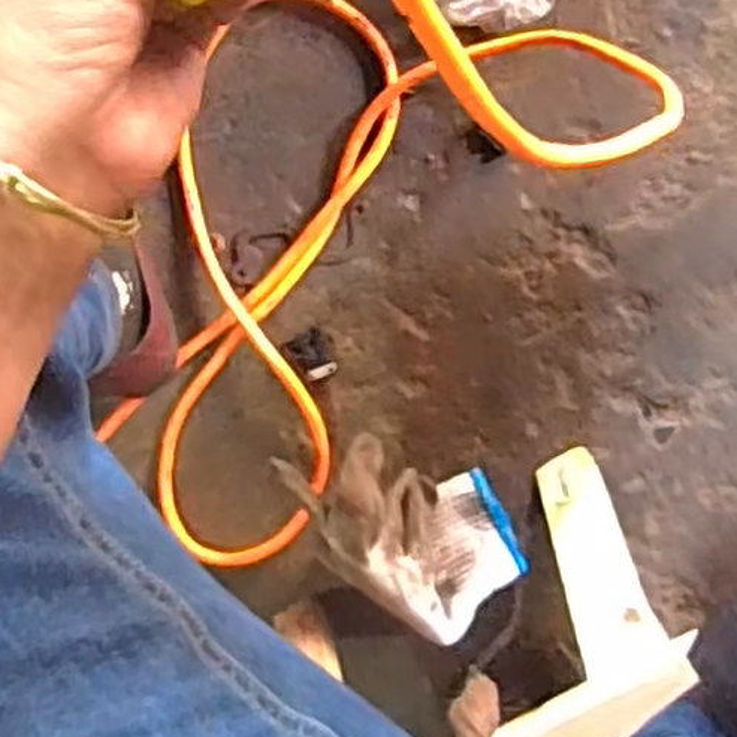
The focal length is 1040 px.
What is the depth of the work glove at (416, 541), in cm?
66.8
